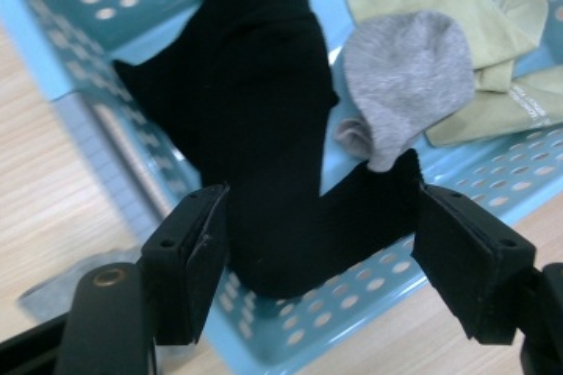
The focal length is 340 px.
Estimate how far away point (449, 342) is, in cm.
24.2
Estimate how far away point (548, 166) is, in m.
0.17
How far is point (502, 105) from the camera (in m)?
0.22
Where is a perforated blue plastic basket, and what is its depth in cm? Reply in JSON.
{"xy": [512, 171], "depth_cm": 19.1}
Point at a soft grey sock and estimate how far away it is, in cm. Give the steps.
Position in the image: (407, 55)
Edges: (340, 126), (458, 26)
Size in pixels = sqrt((458 - 340)^2 + (126 - 26)^2) = 155 px
Physical size ≈ 8.9 cm
Depth = focal length * physical size / size in pixels = 340 * 8.9 / 155 = 19.5 cm
